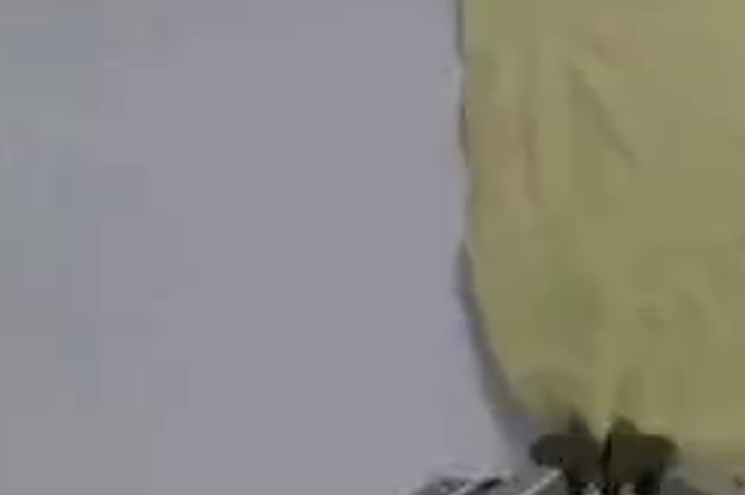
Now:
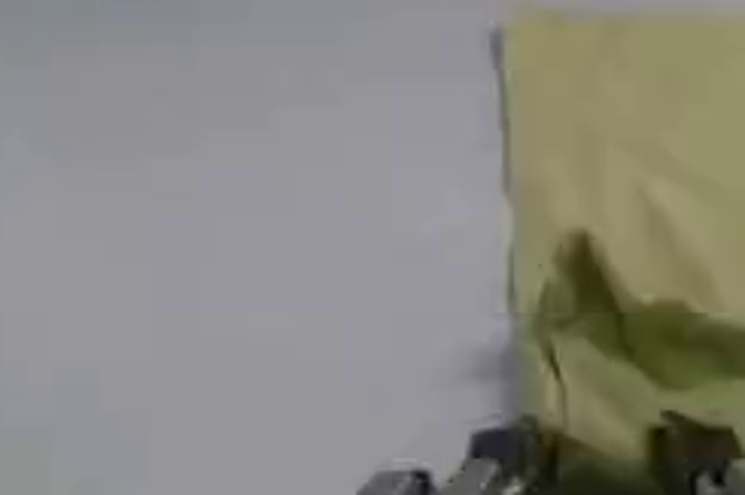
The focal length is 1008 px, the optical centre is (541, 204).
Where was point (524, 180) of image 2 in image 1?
[480, 52]
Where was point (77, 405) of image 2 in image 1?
[131, 186]
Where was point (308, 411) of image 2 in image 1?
[314, 199]
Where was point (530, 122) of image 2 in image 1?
[485, 9]
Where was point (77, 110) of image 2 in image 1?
out of view
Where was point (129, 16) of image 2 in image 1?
out of view
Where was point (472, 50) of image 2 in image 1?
out of view
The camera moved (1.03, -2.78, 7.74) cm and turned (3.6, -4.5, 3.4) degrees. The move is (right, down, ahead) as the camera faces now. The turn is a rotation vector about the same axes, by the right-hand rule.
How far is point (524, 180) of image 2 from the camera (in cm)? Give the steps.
Match in image 1: (480, 52)
Lens distortion: small
With the camera's turn undone = (480, 52) rotated by (-3.6, 4.5, -3.4) degrees = (552, 118)
Parallax in y = 118 - 180 = -62 px
Pixels from centre = 118 - 204 = -86 px
Depth = (focal length × move down - pixels from centre × move ahead) / parallax = (1008 × (-2.78) - (-86) × 7.74) / (-62) = (-2802.24 - (-665.64)) / (-62) = -2136.6 / (-62) = 34.5 cm
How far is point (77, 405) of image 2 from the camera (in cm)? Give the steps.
Match in image 1: (131, 186)
Lens distortion: small
With the camera's turn undone = (131, 186) rotated by (-3.6, 4.5, -3.4) degrees = (222, 270)
Parallax in x = 222 - 77 = 145 px
Pixels from centre = 222 - 541 = -319 px
Depth = (focal length × move right - pixels from centre × move ahead) / parallax = (1008 × 1.03 - (-319) × 7.74) / 145 = (1038.24 - (-2469.06)) / 145 = 3507.3 / 145 = 24.2 cm
